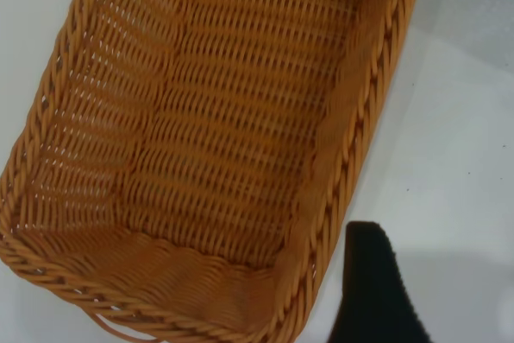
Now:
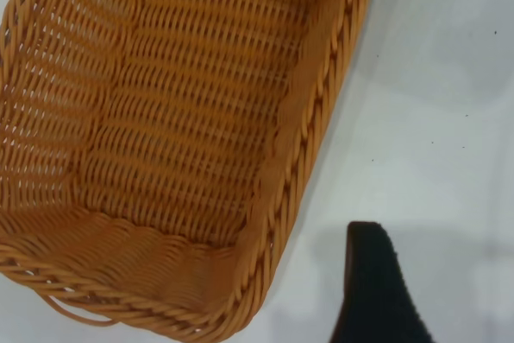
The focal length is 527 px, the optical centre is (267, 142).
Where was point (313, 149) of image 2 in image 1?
[354, 172]
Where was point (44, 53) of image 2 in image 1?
[92, 79]
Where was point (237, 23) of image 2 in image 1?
[275, 49]
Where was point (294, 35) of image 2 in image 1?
[331, 60]
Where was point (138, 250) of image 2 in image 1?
[179, 271]
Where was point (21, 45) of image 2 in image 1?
[71, 71]
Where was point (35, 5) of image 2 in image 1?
[85, 33]
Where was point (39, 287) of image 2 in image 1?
[86, 305]
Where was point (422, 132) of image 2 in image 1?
[461, 155]
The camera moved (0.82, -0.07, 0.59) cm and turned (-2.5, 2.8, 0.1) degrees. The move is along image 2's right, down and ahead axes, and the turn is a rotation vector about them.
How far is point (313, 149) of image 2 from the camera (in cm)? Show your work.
In image 1: (354, 172)
Lens distortion: small
With the camera's turn undone = (354, 172) rotated by (2.5, -2.8, -0.1) degrees = (328, 149)
Parallax in x = 328 − 313 = 15 px
Pixels from centre = 328 − 267 = 61 px
Depth = (focal length × move right − pixels from centre × move ahead) ÷ parallax = (527 × 0.82 − 61 × 0.59) ÷ 15 = (432.14 − 35.99) ÷ 15 = 396.15 ÷ 15 = 26.4 cm
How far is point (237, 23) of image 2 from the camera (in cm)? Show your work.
In image 1: (275, 49)
Lens distortion: small
With the camera's turn undone = (275, 49) rotated by (2.5, -2.8, -0.1) degrees = (249, 25)
Parallax in x = 249 − 237 = 12 px
Pixels from centre = 249 − 267 = -18 px
Depth = (focal length × move right − pixels from centre × move ahead) ÷ parallax = (527 × 0.82 − (-18) × 0.59) ÷ 12 = (432.14 − (-10.62)) ÷ 12 = 442.76 ÷ 12 = 36.9 cm
